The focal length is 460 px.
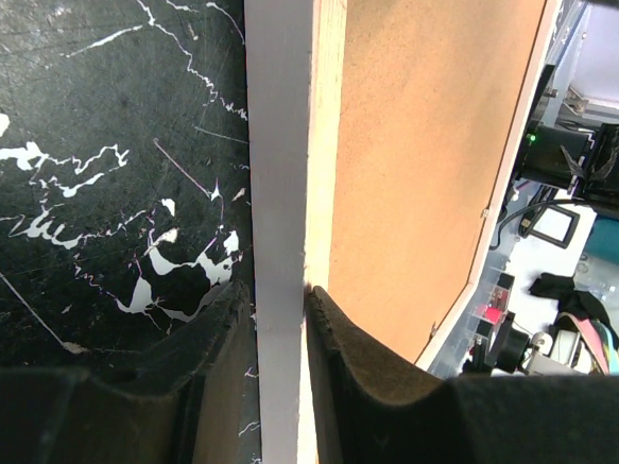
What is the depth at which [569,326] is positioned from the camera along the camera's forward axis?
219.8 cm

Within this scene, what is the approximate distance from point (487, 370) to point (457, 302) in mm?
798

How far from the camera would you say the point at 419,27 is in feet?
0.618

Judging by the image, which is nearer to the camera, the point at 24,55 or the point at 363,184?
the point at 24,55

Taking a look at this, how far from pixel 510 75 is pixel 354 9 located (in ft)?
0.815

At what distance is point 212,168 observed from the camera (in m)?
0.120

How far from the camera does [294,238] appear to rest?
0.135 metres

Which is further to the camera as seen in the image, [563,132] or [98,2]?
[563,132]

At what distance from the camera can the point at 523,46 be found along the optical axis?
354mm

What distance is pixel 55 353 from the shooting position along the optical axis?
97 mm

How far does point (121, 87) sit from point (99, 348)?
0.201 ft

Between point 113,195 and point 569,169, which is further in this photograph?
point 569,169

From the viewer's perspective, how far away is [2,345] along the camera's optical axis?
8.6cm

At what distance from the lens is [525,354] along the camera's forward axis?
1156mm

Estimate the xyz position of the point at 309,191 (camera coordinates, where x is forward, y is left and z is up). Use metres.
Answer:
(0.126, 0.000, 0.011)

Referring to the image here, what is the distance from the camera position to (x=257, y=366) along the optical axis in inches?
6.91

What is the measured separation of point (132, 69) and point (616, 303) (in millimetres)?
2814

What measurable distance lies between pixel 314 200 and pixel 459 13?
0.148 m

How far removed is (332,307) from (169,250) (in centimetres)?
4.5

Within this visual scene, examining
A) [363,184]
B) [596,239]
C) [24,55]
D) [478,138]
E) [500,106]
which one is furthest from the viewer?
[596,239]

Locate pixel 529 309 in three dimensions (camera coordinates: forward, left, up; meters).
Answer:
(2.239, -1.043, -0.370)

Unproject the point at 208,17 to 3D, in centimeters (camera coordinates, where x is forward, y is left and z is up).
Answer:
(10.2, 2.3, 4.8)

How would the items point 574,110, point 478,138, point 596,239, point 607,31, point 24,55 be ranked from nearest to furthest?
point 24,55
point 478,138
point 607,31
point 574,110
point 596,239
